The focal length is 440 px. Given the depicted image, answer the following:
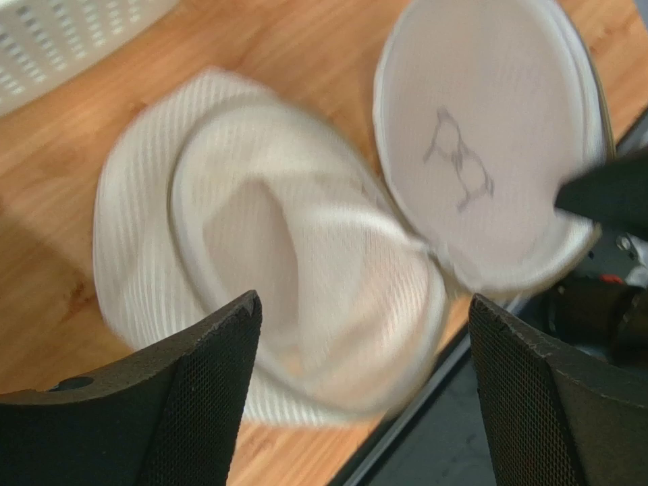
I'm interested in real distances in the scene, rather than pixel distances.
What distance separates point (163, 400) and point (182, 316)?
15.6 centimetres

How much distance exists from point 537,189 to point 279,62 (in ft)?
0.594

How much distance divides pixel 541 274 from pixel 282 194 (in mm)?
141

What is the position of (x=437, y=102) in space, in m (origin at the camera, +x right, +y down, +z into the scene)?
(0.058, -0.072, 0.219)

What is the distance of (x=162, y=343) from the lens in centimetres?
10.3

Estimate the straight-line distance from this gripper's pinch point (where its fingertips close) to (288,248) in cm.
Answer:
10.6

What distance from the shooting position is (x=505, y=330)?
0.107 metres

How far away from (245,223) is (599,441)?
20.6cm

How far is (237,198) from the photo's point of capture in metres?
0.245

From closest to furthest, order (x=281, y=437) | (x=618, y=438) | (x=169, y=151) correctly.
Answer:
(x=618, y=438) → (x=169, y=151) → (x=281, y=437)

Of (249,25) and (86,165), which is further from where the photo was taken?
(249,25)

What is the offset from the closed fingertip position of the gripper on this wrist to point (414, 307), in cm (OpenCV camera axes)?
(3.5, 1.4, 8.5)

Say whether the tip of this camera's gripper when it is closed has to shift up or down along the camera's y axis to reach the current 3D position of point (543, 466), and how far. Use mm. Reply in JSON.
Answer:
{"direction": "down", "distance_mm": 24}

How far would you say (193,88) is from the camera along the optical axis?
25.2 centimetres

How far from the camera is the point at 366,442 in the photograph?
1.047 feet

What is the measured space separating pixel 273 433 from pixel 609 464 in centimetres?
26.4

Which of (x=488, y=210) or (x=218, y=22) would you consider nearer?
(x=488, y=210)

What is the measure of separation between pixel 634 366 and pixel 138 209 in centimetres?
31.1

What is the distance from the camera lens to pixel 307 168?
0.249m

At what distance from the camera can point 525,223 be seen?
18.9 centimetres

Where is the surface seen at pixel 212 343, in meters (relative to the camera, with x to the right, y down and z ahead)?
(-0.026, 0.024, 0.106)

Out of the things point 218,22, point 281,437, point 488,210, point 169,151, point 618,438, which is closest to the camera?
point 618,438

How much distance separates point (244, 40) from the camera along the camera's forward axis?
27.3 centimetres

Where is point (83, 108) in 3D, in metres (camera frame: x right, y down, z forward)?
(-0.129, -0.072, 0.248)

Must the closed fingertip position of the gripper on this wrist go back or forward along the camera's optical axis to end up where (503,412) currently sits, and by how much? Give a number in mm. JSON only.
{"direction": "back", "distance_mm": 42}

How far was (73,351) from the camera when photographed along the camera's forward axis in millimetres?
253
